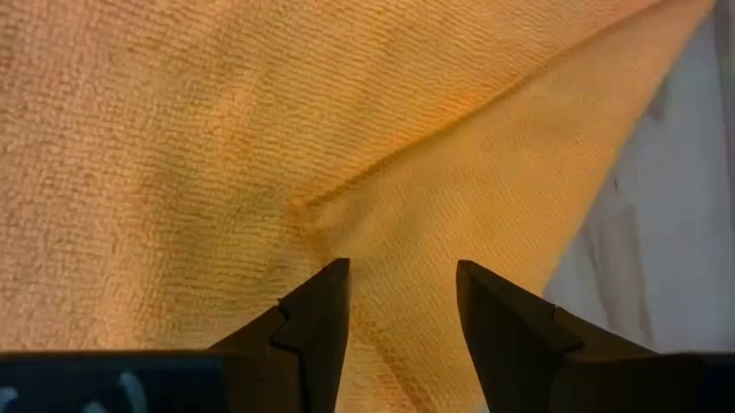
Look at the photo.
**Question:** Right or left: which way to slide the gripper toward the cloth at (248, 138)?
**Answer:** left

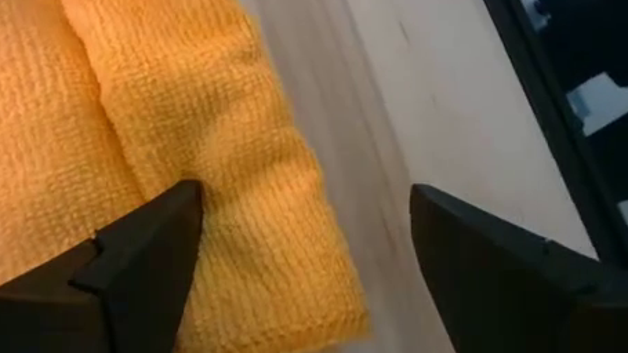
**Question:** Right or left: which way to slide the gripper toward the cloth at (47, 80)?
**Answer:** left

